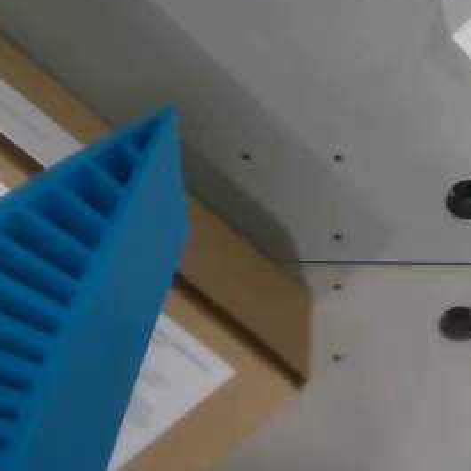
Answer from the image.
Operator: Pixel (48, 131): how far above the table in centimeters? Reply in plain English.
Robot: Its height is 3.6 cm.
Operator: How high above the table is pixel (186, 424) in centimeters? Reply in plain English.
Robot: It's 6.1 cm up.
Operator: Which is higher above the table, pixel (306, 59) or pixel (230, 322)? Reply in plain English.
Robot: It's pixel (230, 322).
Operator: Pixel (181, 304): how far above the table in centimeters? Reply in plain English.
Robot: It's 6.3 cm up.
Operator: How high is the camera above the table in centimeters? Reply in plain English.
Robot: The camera is at 37.1 cm.
